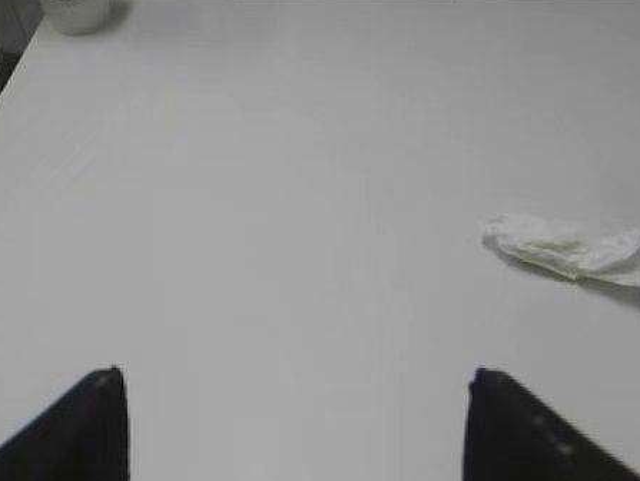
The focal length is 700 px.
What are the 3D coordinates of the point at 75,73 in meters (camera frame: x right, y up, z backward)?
(-0.208, 0.142, -0.589)

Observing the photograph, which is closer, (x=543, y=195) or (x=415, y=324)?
(x=415, y=324)

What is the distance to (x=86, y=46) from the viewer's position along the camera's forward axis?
0.618 metres

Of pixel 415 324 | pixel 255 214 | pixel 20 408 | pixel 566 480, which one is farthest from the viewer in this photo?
pixel 255 214

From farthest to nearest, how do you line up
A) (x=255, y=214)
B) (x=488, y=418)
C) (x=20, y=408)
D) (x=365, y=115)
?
1. (x=365, y=115)
2. (x=255, y=214)
3. (x=20, y=408)
4. (x=488, y=418)

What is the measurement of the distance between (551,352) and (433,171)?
0.541 feet

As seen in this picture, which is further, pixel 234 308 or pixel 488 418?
pixel 234 308

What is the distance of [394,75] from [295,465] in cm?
35.8

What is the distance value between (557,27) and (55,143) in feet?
1.485

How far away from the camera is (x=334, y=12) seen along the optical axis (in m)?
0.666

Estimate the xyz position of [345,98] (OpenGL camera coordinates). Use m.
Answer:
(0.021, 0.117, -0.578)

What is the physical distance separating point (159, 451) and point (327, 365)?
10.4cm

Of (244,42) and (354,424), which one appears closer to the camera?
(354,424)

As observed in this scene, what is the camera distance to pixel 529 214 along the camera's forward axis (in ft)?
1.633

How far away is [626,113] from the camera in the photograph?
1.887 feet

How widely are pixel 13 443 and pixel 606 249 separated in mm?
423

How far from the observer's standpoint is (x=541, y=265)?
45.4cm

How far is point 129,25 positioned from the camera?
64.2 centimetres

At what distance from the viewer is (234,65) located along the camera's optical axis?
605 mm

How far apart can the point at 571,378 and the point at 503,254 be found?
9.5 centimetres

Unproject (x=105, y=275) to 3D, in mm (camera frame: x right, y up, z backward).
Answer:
(-137, -22, -443)

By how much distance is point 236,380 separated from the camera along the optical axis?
0.396 metres

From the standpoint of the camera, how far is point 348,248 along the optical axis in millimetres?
466
